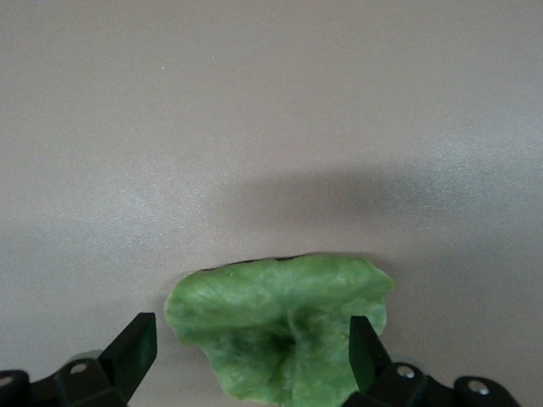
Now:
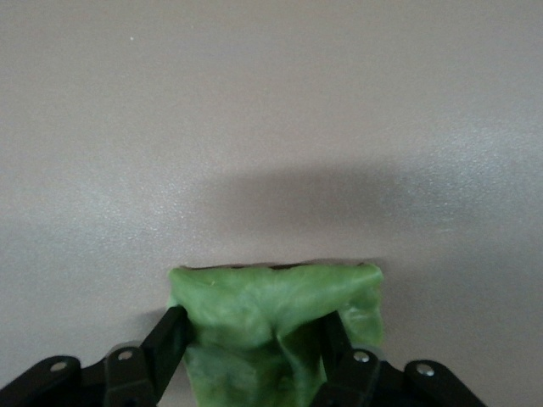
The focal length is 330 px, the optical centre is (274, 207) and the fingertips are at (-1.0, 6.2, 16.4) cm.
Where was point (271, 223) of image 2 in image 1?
[279, 222]
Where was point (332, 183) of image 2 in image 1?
[330, 189]
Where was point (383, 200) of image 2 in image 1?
[373, 203]
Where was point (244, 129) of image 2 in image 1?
[257, 143]
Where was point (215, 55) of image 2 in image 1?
[232, 82]
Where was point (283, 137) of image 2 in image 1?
[290, 150]
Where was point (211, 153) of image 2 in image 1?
[229, 164]
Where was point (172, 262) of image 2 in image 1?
[196, 254]
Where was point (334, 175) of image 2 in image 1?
[332, 182]
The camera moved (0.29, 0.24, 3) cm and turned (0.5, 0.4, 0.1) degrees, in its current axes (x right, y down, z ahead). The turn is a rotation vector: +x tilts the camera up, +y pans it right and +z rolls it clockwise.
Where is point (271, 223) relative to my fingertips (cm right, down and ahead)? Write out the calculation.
Same point in image 1: (279, 222)
Lens distortion: small
Corrected for the turn = (279, 222) rotated by (-0.5, -0.4, -0.1) degrees = (277, 225)
Shift in x = 277 - 271 = 6 px, too small to triangulate
Depth by eye: about 15.2 cm
Right of the camera = (x - centre x) * depth / focal length = (271 - 274) * 15.2 / 330 = -0.1 cm
Down from the camera = (y - centre y) * depth / focal length = (223 - 207) * 15.2 / 330 = 0.7 cm
Offset = (right, down, depth) - fingertips = (-0.1, 0.7, 15.2) - (-1.0, 6.2, 16.4) = (0.9, -5.5, -1.2) cm
Between the fingers? no
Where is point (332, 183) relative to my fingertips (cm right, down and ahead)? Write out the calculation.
Same point in image 1: (330, 189)
Lens distortion: small
Corrected for the turn = (330, 189) rotated by (-0.5, -0.4, -0.1) degrees = (328, 192)
Shift in y = 192 - 183 = 9 px, too small to triangulate
Depth by eye: about 15.2 cm
Right of the camera = (x - centre x) * depth / focal length = (332 - 274) * 15.2 / 330 = 2.7 cm
Down from the camera = (y - centre y) * depth / focal length = (183 - 207) * 15.2 / 330 = -1.1 cm
Offset = (right, down, depth) - fingertips = (2.7, -1.1, 15.2) - (-1.0, 6.2, 16.4) = (3.7, -7.3, -1.2) cm
Between the fingers? no
